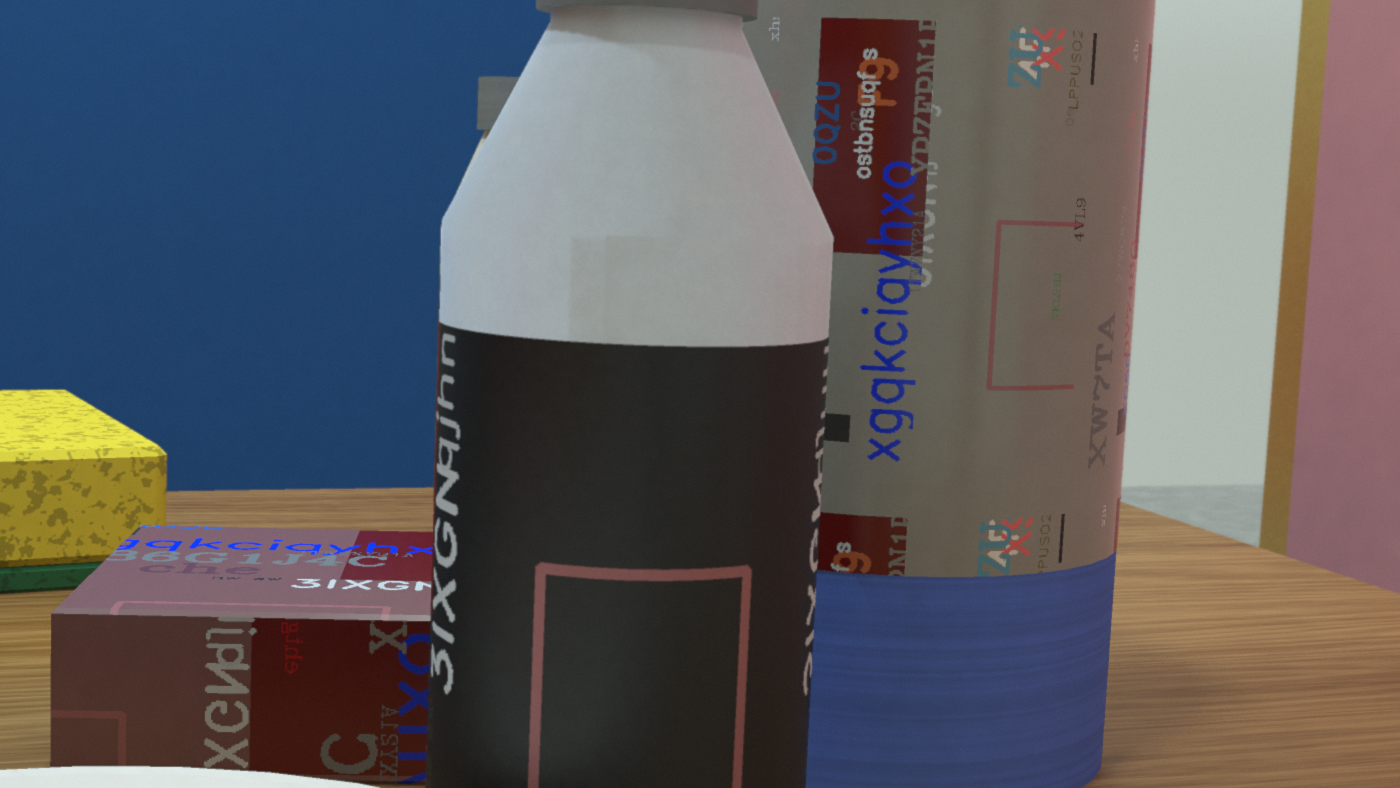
The surface at (x=651, y=44) vs the surface at (x=1030, y=239), which is nearer the lens? Answer: The surface at (x=651, y=44)
What's the distance from my viewpoint to the box at (x=249, y=654)? Answer: About 31.6 cm
Depth reading at the surface at (x=935, y=400)? Answer: About 30.9 cm
how far away is the surface at (x=69, y=598) from the camera in this shot Answer: About 31.9 cm
